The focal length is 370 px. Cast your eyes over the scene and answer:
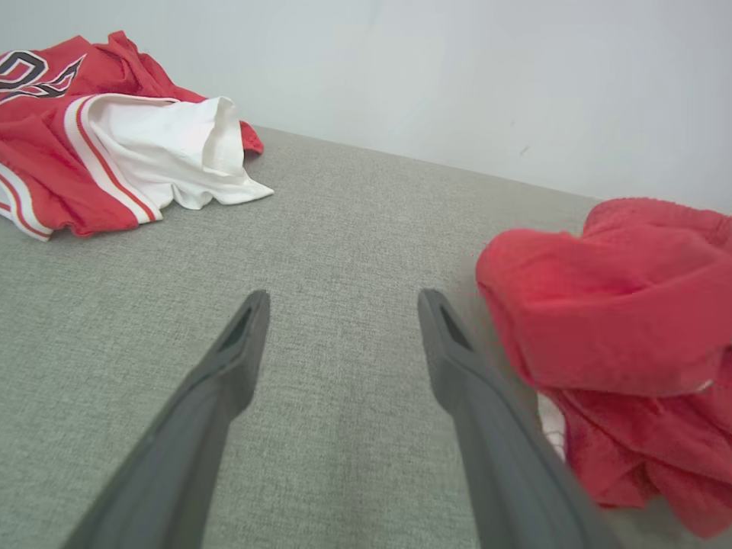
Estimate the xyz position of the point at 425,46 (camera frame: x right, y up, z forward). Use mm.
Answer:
(81, 315, 518)

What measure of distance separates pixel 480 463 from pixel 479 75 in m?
0.583

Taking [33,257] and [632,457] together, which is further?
[33,257]

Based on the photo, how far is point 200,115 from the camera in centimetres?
22.9

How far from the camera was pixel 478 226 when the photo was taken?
30.2 centimetres

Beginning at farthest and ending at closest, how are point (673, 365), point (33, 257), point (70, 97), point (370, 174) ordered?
point (370, 174) > point (70, 97) > point (33, 257) > point (673, 365)

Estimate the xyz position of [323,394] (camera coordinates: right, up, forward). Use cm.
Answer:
(-1.9, -5.5, 16.5)

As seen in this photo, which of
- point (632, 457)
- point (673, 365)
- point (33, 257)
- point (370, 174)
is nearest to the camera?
point (673, 365)

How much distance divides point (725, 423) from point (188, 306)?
0.781 ft

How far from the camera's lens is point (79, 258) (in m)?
0.193

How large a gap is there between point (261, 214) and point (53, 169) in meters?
0.125

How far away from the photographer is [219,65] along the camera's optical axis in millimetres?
534

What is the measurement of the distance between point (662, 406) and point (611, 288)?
51mm

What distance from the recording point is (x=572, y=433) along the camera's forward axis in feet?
0.512

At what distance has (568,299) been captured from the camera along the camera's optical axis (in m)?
0.155

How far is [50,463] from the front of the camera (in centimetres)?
12.2

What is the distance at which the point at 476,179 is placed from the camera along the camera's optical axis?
0.407 meters

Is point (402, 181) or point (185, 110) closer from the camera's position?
point (185, 110)

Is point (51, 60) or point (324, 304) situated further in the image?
point (51, 60)

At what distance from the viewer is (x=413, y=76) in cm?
54.0

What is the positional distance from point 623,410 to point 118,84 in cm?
35.8

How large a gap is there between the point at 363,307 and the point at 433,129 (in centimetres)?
45.6

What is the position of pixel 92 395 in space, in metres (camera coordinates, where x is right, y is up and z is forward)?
(-0.116, -0.051, 0.143)
